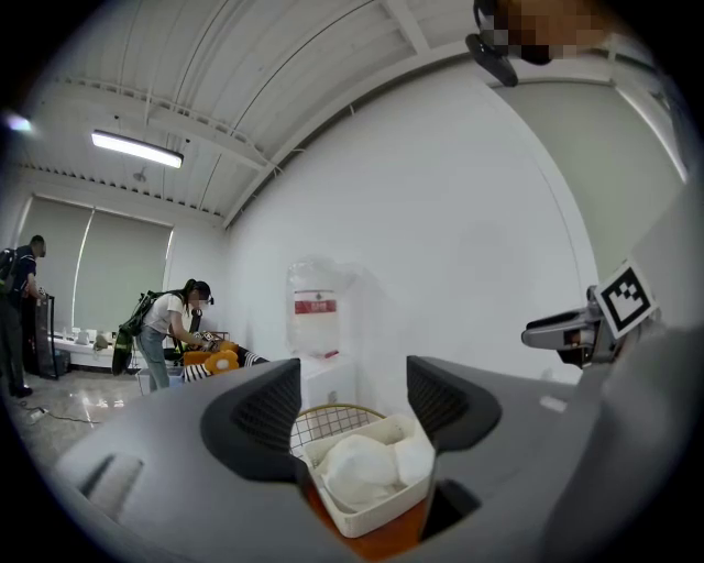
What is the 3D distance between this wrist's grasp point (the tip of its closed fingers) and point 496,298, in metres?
0.604

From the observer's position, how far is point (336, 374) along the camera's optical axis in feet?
2.124

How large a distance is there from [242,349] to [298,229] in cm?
148.0

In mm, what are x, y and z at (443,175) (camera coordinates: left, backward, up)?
(-403, -619, 473)

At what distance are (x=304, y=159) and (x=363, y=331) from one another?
1.650 m

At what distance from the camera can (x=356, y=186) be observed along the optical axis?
91.5 centimetres

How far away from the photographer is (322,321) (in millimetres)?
702

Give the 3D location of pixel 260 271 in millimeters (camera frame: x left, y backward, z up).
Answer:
(970, -1558, 90)

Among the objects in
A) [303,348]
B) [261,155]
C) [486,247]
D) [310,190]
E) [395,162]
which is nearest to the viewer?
[486,247]

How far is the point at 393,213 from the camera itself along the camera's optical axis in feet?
2.463

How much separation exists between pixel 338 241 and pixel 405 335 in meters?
0.623

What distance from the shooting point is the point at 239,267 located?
2.036 metres

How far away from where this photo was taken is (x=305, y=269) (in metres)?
0.713

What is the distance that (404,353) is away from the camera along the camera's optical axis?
63.8 centimetres

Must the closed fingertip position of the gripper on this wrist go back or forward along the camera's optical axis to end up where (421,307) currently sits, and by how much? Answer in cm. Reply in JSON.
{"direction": "forward", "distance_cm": 51.5}

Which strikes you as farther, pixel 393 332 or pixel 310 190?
pixel 310 190

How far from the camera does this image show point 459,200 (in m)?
0.576

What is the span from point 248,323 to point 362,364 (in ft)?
5.003

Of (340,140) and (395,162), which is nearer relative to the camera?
(395,162)

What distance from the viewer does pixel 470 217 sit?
54.6 centimetres

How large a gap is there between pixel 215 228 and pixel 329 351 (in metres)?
3.471

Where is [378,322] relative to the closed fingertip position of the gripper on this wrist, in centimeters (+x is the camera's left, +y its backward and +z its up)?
(-10.2, -61.8, -14.2)

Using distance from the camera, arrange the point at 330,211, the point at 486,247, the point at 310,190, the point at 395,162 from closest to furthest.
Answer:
the point at 486,247, the point at 395,162, the point at 330,211, the point at 310,190

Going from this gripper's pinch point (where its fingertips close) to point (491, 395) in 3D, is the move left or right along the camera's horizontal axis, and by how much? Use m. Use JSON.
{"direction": "right", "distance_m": 0.036}

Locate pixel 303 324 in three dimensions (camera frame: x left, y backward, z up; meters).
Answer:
(0.221, -0.677, -0.194)

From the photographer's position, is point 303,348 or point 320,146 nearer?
point 303,348

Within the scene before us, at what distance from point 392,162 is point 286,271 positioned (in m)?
1.046
